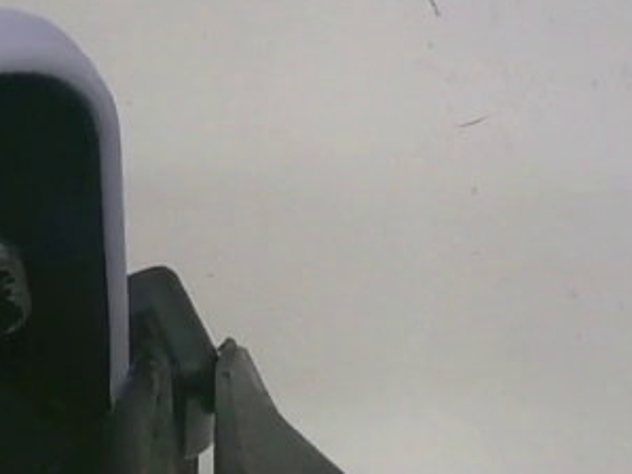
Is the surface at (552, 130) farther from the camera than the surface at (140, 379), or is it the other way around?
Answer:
The surface at (552, 130).
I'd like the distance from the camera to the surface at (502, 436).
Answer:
34.0 centimetres.
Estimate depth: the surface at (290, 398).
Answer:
33.2 centimetres.
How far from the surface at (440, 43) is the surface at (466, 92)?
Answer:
3.0 centimetres.
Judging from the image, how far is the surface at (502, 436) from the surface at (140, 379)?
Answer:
24.6 centimetres.
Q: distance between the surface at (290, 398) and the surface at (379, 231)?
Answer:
8.6 centimetres.
